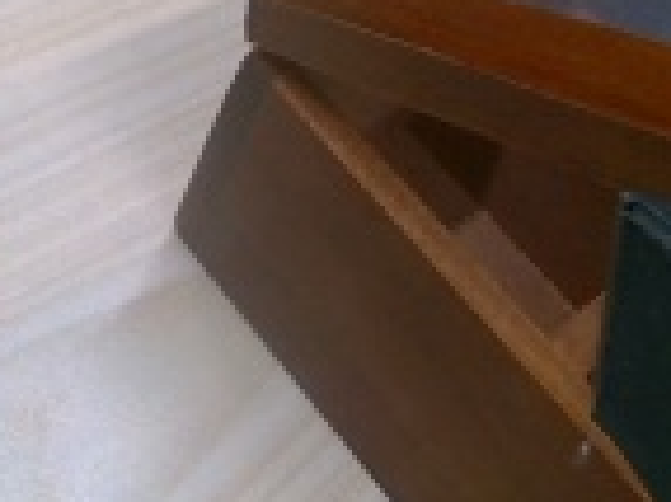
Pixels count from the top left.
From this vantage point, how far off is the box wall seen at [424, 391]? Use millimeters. 168 millimeters
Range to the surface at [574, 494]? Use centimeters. 15.5 centimeters
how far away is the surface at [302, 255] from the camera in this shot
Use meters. 0.175 meters
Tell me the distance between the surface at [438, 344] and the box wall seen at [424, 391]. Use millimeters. 11 millimeters
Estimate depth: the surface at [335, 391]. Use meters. 0.185 meters
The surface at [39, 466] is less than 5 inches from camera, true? No
